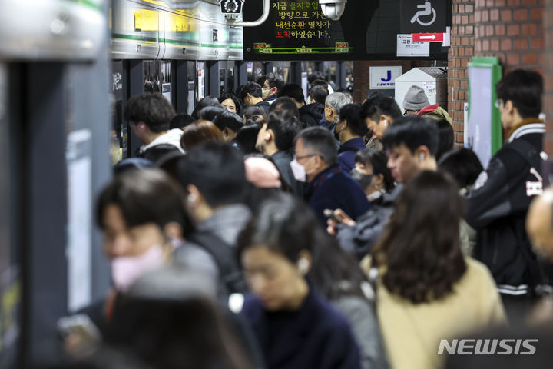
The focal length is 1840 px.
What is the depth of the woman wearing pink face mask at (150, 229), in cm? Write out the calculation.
Edge pixels: (126, 170), (152, 269)
Real span ~ 27.1 cm
Apparent span = sqrt((152 - 126)**2 + (269 - 170)**2) = 102 px
Distance = focal length * real span / apparent span = 1840 * 27.1 / 102 = 488.9 cm
